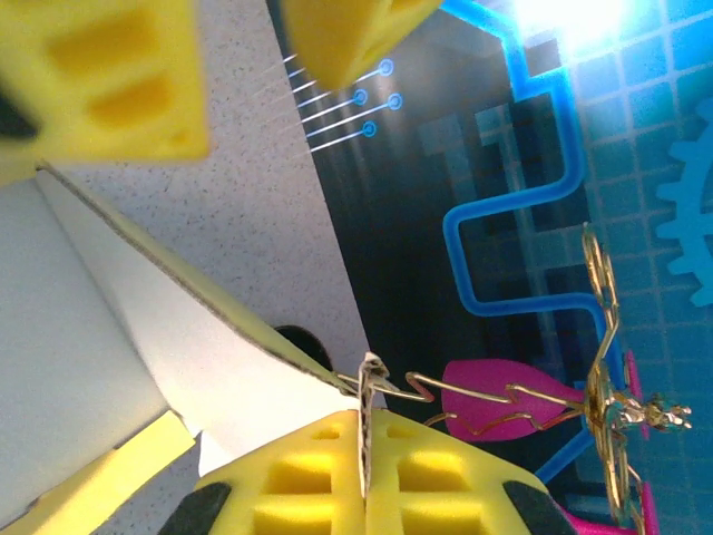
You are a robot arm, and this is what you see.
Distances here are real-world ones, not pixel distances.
**what is distance between the spot at (479, 123) and the spot at (535, 242)
Answer in a sentence.**
The real-world distance between the spot at (479, 123) and the spot at (535, 242) is approximately 13.6 cm.

**Could you work out the distance between the spot at (498, 425) and the spot at (452, 27)? Answer in a sentence.**
The estimated distance from the spot at (452, 27) to the spot at (498, 425) is 39.0 cm.

**Report the depth value at the spot at (413, 163). Answer in a sentence.**
The estimated depth of the spot at (413, 163) from the camera is 49.2 cm.

